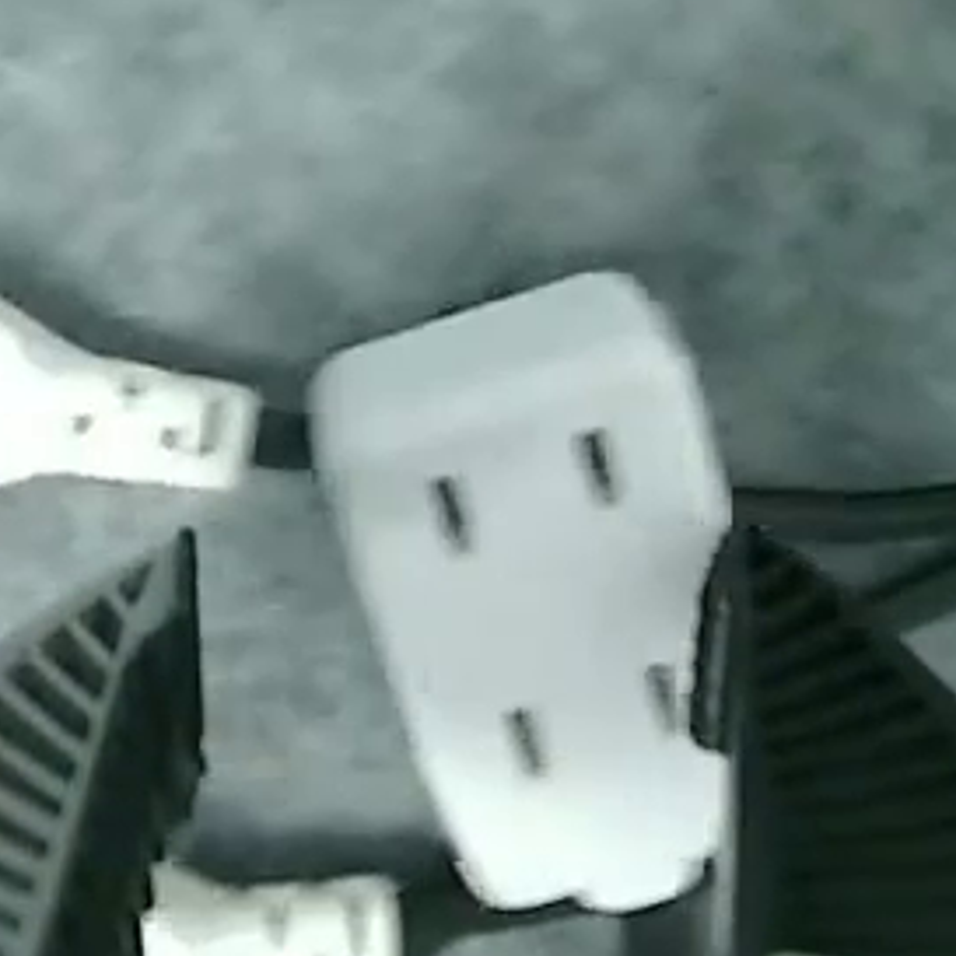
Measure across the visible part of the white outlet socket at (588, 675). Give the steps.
Actual span ≈ 5.6 cm
Opposite edges: (470, 308), (661, 902)
Apparent span = √((661 − 470)² + (902 − 308)²) = 624 px
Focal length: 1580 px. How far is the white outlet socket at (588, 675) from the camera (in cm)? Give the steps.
Distance = focal length × actual span / apparent span = 1580 × 5.6 / 624 = 14.2 cm
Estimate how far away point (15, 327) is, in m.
0.136
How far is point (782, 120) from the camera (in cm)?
14.8
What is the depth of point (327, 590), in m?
0.151
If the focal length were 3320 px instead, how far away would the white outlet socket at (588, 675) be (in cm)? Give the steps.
Distance = focal length × actual span / apparent span = 3320 × 5.6 / 624 = 29.8 cm
